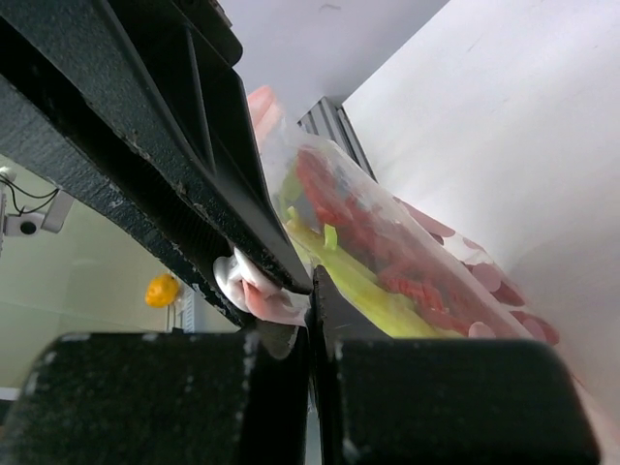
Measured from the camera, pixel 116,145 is 3.5 inches away.
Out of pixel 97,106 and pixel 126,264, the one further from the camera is pixel 126,264.
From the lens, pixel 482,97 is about 18.7 inches away.
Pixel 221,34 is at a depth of 5.5 inches.
